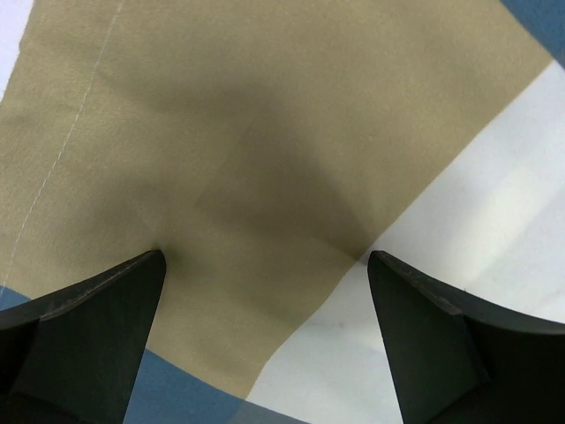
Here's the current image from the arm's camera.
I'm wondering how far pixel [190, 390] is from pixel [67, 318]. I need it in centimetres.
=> Around 11.5 cm, point to point.
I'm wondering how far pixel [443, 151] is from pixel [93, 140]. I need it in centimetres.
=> Around 12.9 cm, point to point.
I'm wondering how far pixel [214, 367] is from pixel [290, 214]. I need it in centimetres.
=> Around 9.1 cm, point to point.
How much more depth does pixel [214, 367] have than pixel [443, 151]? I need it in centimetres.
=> 4.1 cm farther.
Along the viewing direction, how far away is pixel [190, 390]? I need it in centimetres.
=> Somewhere near 17.6 cm.
